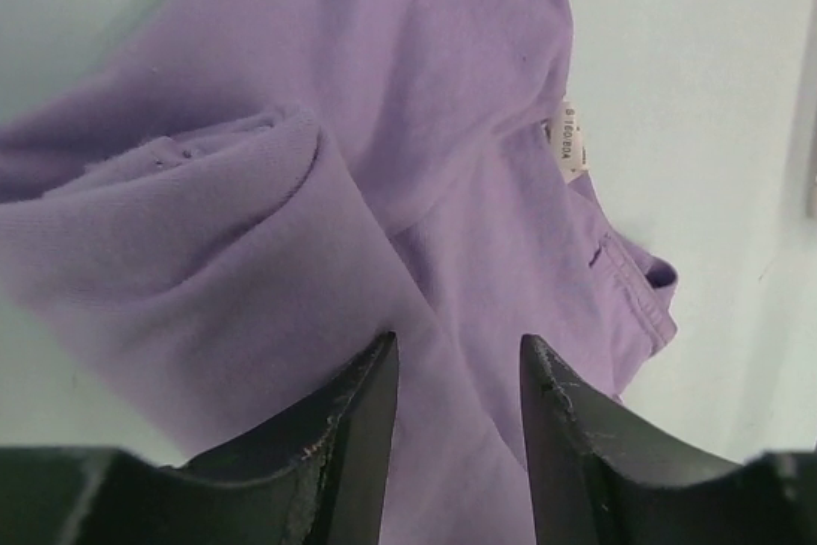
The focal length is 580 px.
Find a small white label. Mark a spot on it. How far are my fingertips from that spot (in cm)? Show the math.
Where the fingertips would meet: at (451, 348), depth ≈ 14.9 cm
Small white label: at (568, 147), depth ≈ 22.5 cm
Forward = object depth - fingertip depth = 22.5 - 14.9 = 7.6 cm
Right of the fingertips ≈ 4.4 cm
Down from the fingertips ≈ -7.0 cm
Total distance = sqrt(forward^2 + right^2 + down^2) = sqrt(7.6^2 + 4.4^2 + (-7.0)^2) = 11.2 cm
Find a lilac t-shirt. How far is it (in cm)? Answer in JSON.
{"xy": [305, 169], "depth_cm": 13.2}
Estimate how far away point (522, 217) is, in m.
0.21
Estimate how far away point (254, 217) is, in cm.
12.7
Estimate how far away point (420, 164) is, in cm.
17.3
